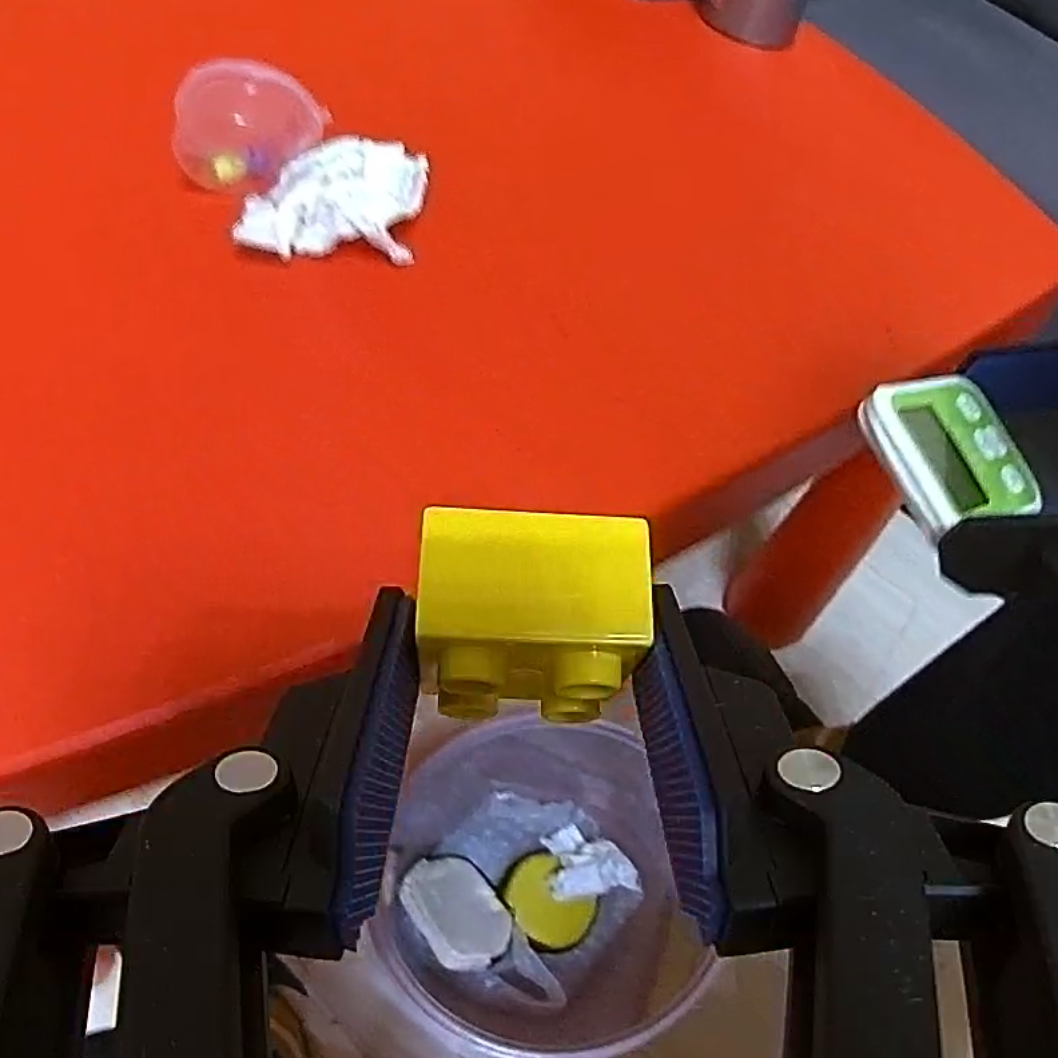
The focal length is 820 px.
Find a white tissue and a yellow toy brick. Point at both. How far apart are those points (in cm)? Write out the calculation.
White tissue: at (349, 187), depth ~ 28.7 cm
Yellow toy brick: at (533, 604), depth ~ 10.6 cm
Offset in the image plane ~ 12.6 cm
Depth offset = 28.7 - 10.6 = 18.1 cm
Straight-line distance = sqrt(offset in the image plane**2 + depth offset**2) = sqrt(12.6**2 + 18.1**2) = 22.1 cm
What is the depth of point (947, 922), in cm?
6.1
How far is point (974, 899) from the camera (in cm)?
6.1
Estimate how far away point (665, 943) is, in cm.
47.4
